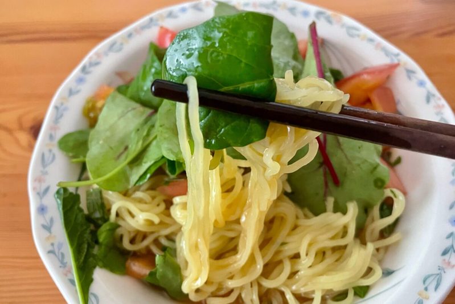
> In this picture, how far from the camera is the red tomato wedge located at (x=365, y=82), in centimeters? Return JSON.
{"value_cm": 34.1}
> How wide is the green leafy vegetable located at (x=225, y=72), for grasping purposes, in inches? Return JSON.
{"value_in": 2.0}
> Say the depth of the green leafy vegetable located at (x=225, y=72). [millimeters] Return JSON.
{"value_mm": 239}
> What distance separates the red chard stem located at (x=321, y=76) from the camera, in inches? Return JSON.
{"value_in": 12.7}
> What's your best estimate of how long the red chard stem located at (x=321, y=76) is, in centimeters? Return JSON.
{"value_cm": 8.5}
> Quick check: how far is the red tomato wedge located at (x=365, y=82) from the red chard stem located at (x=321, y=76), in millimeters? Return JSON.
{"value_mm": 33}
